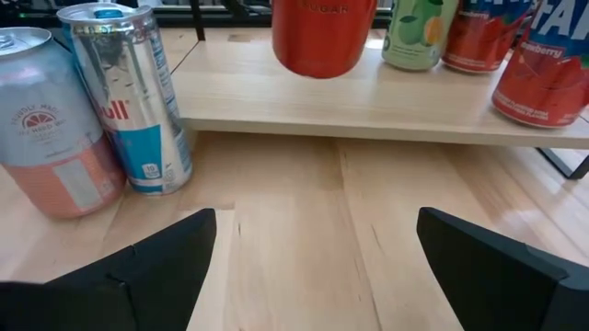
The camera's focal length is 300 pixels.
Answer this for the image: the green can located at (415, 33) closer to the camera than the slim blue-and-silver can located at (133, 101)? True or false?
false

Work out how far the shelf located at (369, 105) is from the camera's viewpoint. Give it in inches.
The depth of the shelf located at (369, 105) is 11.1 in.

Checking: how far is the slim blue-and-silver can located at (133, 101) from the pink can located at (55, 138) (inches)?
The vector from the slim blue-and-silver can located at (133, 101) to the pink can located at (55, 138) has a length of 2.0 in.

Estimate the distance from the camera to the pink can located at (55, 138). Give it in inches.
The pink can located at (55, 138) is at a depth of 7.2 in.

What is the direct line distance between the green can located at (415, 33) and the shelf located at (369, 105) (inches)?
The Euclidean distance from the green can located at (415, 33) to the shelf located at (369, 105) measures 4.1 in.

Point (248, 272) or point (225, 167), which one's closer?
Between point (248, 272) and point (225, 167), the nearer to the camera turns out to be point (248, 272).

Estimate depth: point (309, 183). Give it in inches.
The distance from the camera to point (309, 183) is 10.2 in.

distance camera point (43, 18)
Give it in inches.
By my estimate, point (43, 18) is 22.2 in from the camera.

